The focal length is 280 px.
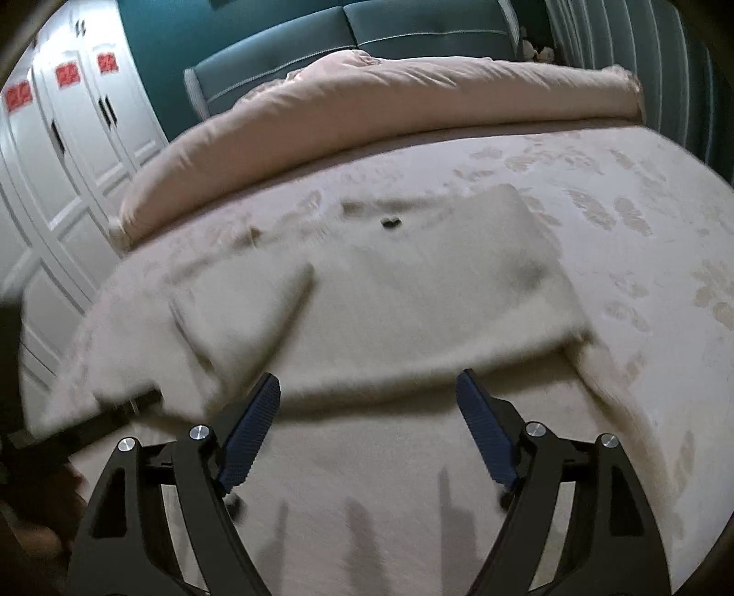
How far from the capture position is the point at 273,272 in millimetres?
276

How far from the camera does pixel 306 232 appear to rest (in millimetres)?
326

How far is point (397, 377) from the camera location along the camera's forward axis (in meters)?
0.168

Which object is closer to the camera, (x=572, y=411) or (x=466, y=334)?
(x=572, y=411)

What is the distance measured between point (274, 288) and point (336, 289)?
0.202ft

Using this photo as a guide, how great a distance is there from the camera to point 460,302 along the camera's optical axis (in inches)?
7.56

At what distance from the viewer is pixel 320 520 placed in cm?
11.7

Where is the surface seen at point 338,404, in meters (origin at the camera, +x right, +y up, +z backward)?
(-0.017, -0.065, -0.165)

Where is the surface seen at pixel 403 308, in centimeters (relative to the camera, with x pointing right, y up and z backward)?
(2.7, -0.6, -20.3)

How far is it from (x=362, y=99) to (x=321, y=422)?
55.3cm

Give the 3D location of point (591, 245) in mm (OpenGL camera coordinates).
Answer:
(208, 51, -196)

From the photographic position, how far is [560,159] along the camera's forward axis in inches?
13.04

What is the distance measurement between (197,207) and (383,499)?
711 mm

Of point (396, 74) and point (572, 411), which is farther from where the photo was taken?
point (396, 74)

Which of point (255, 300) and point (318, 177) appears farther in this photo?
point (318, 177)

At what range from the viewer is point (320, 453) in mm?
146

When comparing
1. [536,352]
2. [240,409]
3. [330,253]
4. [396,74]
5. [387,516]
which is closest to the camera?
[240,409]

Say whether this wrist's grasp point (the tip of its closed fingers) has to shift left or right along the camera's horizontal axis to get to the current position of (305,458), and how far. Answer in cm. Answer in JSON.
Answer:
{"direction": "left", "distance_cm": 3.7}

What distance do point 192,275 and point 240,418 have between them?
324 mm

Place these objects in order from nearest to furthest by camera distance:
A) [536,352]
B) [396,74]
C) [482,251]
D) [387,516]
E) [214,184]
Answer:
[387,516] < [536,352] < [482,251] < [396,74] < [214,184]

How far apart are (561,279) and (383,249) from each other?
157mm

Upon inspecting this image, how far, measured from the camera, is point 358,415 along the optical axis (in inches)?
6.19

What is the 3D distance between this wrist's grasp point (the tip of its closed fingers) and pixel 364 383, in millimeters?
44

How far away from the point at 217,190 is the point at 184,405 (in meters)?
0.542

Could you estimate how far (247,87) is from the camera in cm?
105.5

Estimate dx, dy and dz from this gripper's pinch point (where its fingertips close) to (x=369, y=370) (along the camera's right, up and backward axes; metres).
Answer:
(0.001, -0.009, -0.047)

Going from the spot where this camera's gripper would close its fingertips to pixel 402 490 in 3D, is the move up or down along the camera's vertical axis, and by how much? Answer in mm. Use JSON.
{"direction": "down", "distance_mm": 62}
